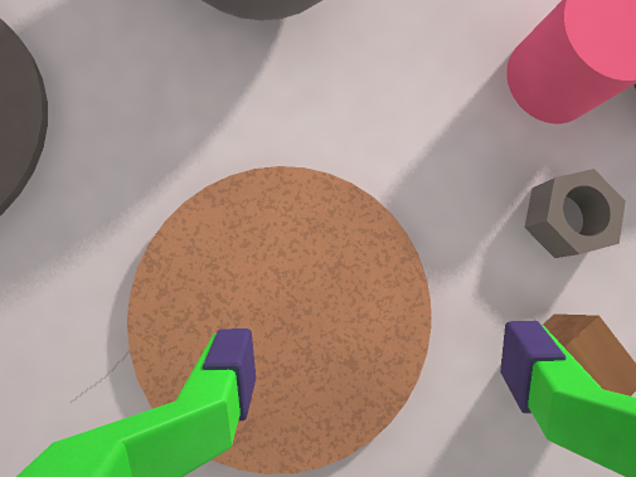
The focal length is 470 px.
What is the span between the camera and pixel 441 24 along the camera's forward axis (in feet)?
0.549

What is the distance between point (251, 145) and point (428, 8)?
0.083 meters

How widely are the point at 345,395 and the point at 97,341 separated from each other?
0.244ft

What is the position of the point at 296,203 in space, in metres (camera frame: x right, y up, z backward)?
(-0.007, 0.011, -0.148)

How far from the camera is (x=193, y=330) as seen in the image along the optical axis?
0.140 m

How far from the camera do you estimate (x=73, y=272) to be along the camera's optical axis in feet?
0.468

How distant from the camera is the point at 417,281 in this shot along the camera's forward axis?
14.9cm

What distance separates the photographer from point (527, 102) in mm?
162

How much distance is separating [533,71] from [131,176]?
0.134 m

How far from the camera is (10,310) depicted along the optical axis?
13.9cm

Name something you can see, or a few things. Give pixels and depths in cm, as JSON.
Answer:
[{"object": "coaster", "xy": [300, 306], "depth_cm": 14.4}, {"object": "nut", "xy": [592, 207], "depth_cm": 15.7}, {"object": "cylinder", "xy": [588, 49], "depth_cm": 13.3}]

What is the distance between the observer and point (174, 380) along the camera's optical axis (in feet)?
0.452

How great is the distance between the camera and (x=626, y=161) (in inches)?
6.62

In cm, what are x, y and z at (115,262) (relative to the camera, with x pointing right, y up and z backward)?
(-6.1, -0.7, -14.4)
